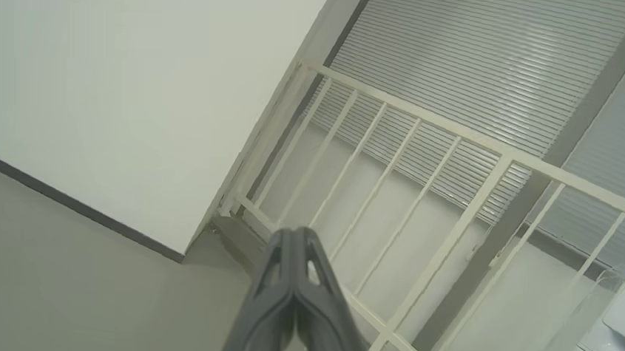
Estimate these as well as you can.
What's the camera's distance to the spot at pixel 248,99? Give it in inches. Format: JSON

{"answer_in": 46}

What is the distance between the spot at pixel 14,28 and the spot at pixel 260,79, measured point to point? Give it in inches. Format: JSON

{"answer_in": 30}

distance from camera to the spot at pixel 260,79? Give it in inches. Format: JSON

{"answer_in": 45}

Is the spot at pixel 43,35 more than 70 in from where the picture was taken? Format: JSON

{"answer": false}

Estimate depth: the spot at pixel 62,7. Give it in inches. Format: JSON

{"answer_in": 41}

Tell me the distance from the viewpoint to the spot at pixel 365,275. Give it in inches. Format: JSON

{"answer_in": 49}

What's the z-distance of the spot at pixel 174,107 from the camera? Give it in inches. Format: JSON

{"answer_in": 45}

